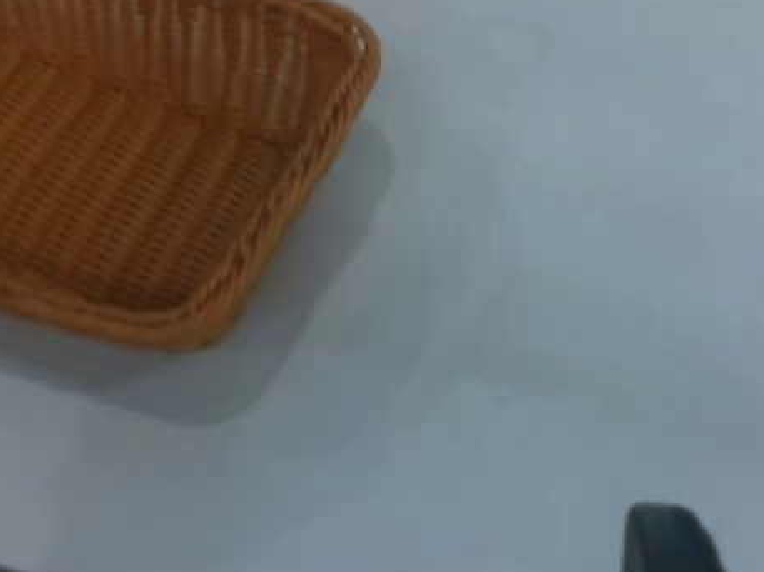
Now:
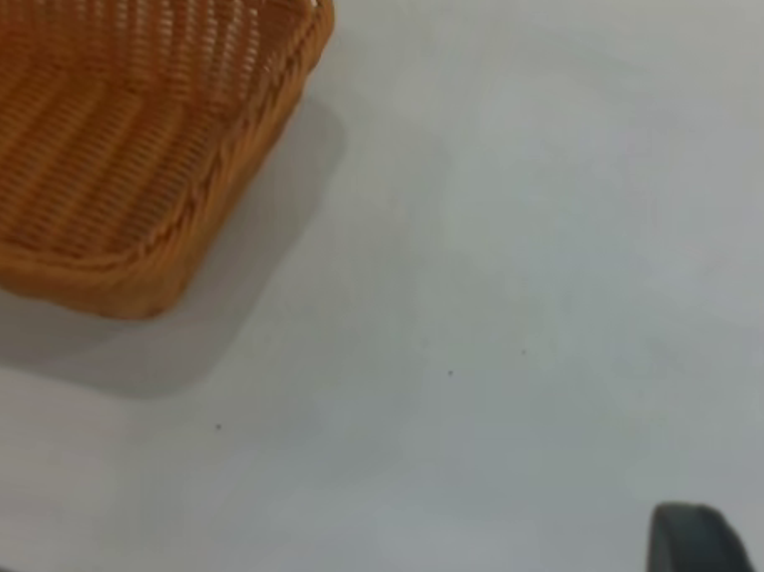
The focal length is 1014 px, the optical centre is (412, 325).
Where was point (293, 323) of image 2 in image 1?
[338, 354]
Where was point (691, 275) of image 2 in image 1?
[730, 310]
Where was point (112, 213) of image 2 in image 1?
[169, 243]
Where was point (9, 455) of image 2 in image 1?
[75, 479]
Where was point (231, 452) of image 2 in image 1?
[278, 481]
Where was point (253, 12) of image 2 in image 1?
[303, 48]
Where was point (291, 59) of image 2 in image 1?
[337, 107]
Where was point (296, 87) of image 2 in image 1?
[342, 133]
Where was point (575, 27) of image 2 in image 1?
[628, 42]
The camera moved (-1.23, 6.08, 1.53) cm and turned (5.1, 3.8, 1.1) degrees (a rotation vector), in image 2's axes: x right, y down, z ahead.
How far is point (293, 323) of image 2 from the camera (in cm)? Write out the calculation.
Match in image 1: (338, 354)
Lens distortion: small
With the camera's turn undone = (338, 354) rotated by (-5.1, -3.8, -1.1) degrees = (271, 447)
Parallax in y = 447 - 323 = 124 px
Pixels from centre = 447 - 325 = 122 px
Depth = (focal length * move down - pixels from centre * move ahead) / parallax = (1014 * 6.08 - 122 * 1.53) / 124 = (6165.12 - 186.66) / 124 = 5978.46 / 124 = 48.2 cm
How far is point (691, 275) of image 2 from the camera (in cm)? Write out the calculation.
Match in image 1: (730, 310)
Lens distortion: small
With the camera's turn undone = (730, 310) rotated by (-5.1, -3.8, -1.1) degrees = (659, 394)
Parallax in y = 394 - 275 = 119 px
Pixels from centre = 394 - 325 = 69 px
Depth = (focal length * move down - pixels from centre * move ahead) / parallax = (1014 * 6.08 - 69 * 1.53) / 119 = (6165.12 - 105.57) / 119 = 6059.55 / 119 = 50.9 cm
